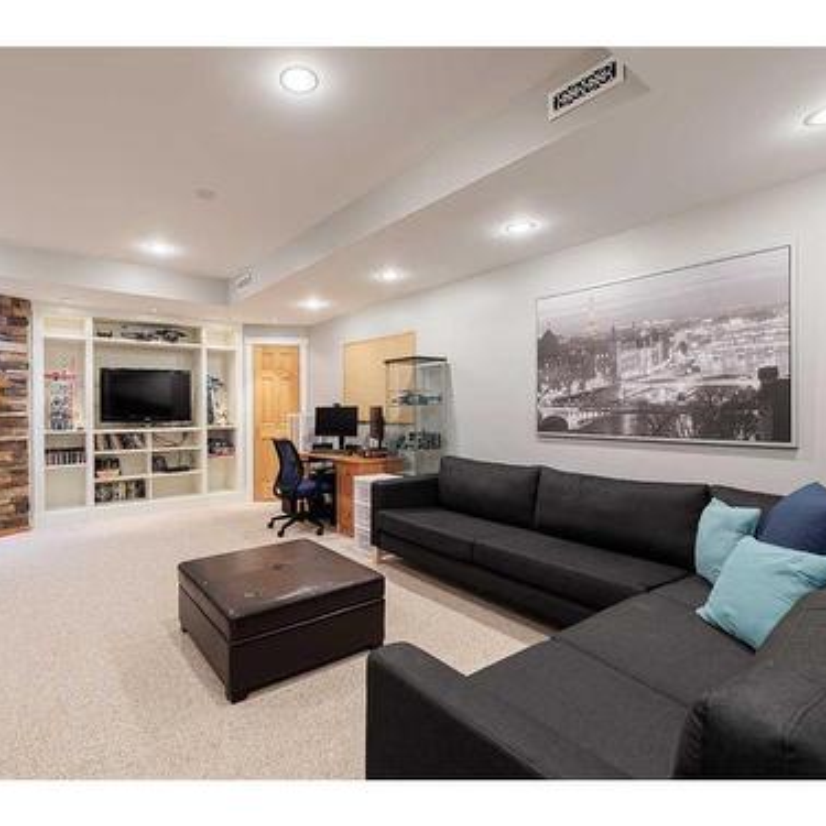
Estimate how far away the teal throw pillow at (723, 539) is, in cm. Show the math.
Endpoints: (756, 507), (702, 578)
Actual size ~ 40.5 cm
Apparent size = sqrt((756 - 702)**2 + (578 - 507)**2) = 89 px
Focal length ~ 470 px
Depth = focal length * actual size / apparent size = 470 * 40.5 / 89 = 213.9 cm
